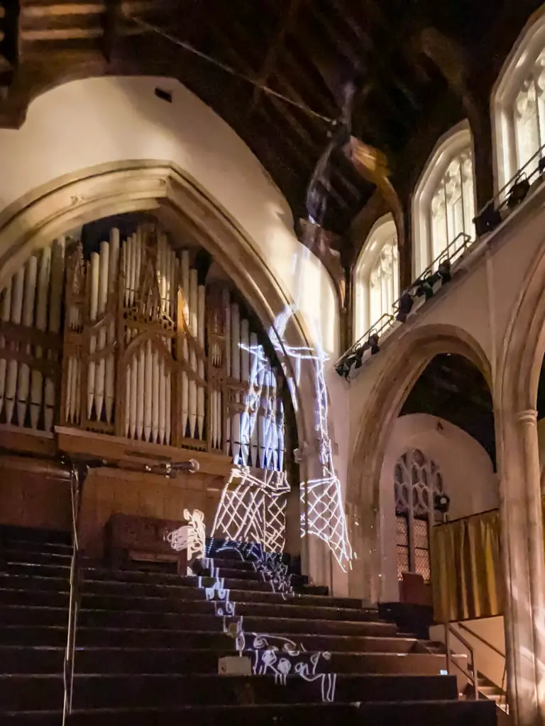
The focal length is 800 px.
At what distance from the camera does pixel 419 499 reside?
414 inches

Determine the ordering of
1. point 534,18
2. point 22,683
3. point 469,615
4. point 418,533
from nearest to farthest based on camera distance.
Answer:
point 22,683, point 534,18, point 469,615, point 418,533

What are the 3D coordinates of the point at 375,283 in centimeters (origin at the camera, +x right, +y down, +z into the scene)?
(125, -96, 970)

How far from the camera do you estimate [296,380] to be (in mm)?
9625

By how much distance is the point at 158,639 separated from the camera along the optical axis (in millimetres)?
5797

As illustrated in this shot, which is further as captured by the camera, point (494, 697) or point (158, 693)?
point (494, 697)

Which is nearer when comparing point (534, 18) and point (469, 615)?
point (534, 18)

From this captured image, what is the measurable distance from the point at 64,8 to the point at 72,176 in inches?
67.1

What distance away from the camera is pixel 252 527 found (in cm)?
952

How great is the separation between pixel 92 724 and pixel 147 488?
4661 mm

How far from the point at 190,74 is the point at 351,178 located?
237cm

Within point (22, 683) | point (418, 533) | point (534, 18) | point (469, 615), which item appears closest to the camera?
point (22, 683)

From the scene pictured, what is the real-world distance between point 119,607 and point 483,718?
2.85m

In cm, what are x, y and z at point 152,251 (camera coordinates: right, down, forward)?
(-148, -138, 985)

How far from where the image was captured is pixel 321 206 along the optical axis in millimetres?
10039

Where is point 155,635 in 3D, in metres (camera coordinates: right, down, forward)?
(-0.85, 1.98, 5.79)

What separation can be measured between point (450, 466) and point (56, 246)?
5.85 m

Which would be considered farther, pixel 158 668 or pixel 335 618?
pixel 335 618

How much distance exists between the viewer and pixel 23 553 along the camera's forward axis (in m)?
7.05

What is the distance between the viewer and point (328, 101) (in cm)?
897

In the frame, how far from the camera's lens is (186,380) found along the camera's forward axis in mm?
9492

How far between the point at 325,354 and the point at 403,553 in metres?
2.84

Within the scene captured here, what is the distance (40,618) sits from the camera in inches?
225
